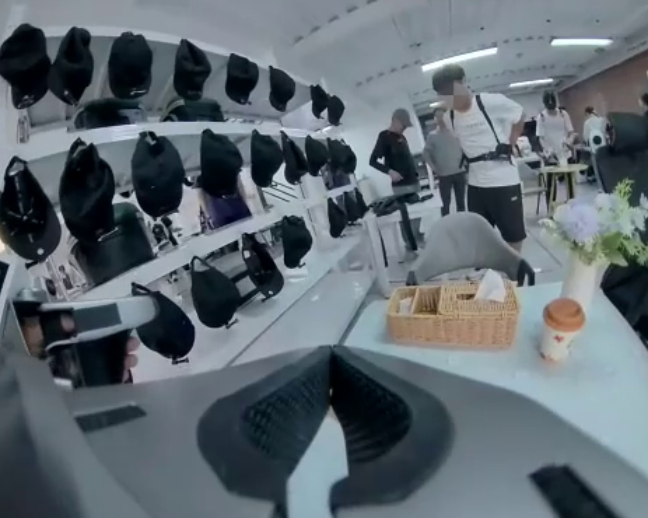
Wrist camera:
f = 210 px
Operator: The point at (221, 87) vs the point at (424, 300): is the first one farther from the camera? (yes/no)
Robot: yes
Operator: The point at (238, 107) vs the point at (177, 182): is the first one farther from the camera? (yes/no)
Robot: yes
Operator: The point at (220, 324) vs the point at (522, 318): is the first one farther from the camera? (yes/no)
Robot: yes
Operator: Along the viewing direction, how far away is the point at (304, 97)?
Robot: 144.6 cm
